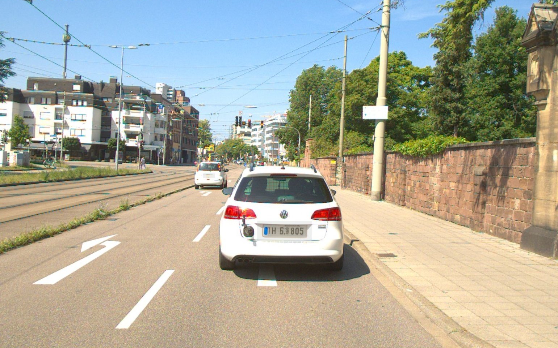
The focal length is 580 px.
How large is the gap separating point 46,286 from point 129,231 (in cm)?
525

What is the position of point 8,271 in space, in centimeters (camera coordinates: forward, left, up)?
(804, 371, -128)

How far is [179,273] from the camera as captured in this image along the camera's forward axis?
26.1 ft

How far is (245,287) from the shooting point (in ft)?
23.6

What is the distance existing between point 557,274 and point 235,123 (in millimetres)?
57129

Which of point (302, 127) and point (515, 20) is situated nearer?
point (515, 20)

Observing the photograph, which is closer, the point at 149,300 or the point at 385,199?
the point at 149,300

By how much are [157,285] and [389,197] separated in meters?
16.8

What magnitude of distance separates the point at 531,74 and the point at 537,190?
2.05 m

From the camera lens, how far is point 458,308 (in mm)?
6143

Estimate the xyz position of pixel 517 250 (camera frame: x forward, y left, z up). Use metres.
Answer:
(9.92, -4.04, -1.23)

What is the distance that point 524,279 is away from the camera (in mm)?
7540

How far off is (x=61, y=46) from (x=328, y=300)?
19601mm

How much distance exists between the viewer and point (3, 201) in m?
18.2

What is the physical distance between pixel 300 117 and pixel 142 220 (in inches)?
2367

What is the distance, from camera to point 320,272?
7888mm

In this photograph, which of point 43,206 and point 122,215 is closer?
point 122,215

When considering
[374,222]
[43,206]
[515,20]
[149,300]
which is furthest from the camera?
[43,206]

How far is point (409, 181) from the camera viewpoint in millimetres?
19996

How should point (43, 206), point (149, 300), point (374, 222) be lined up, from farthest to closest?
1. point (43, 206)
2. point (374, 222)
3. point (149, 300)

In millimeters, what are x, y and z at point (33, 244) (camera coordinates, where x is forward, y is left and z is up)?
(10249, 4290, -1180)

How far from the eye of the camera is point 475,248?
10272mm

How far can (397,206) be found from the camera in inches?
747
